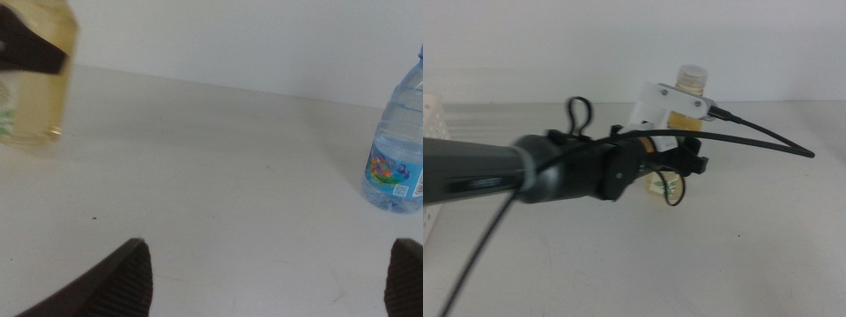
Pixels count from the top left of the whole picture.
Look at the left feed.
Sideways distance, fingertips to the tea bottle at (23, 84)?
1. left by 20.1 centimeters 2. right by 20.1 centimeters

1. left by 20.1 centimeters

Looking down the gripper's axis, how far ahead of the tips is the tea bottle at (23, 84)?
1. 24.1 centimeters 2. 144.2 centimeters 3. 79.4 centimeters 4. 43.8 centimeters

1. 24.1 centimeters

